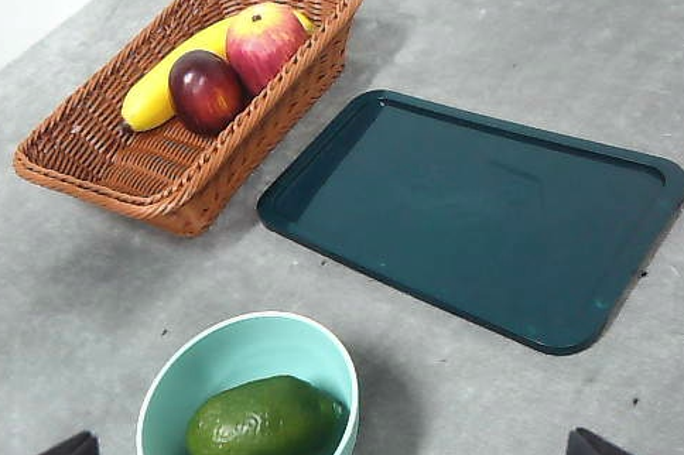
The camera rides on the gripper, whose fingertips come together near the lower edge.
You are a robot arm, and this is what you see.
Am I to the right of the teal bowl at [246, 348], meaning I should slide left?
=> Yes
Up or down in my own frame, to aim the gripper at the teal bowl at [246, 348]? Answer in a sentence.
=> Move the gripper down.
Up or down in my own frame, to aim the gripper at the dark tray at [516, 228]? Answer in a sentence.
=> Go down.
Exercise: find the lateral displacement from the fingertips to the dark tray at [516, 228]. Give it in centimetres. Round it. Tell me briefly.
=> Probably 12 cm to the right.
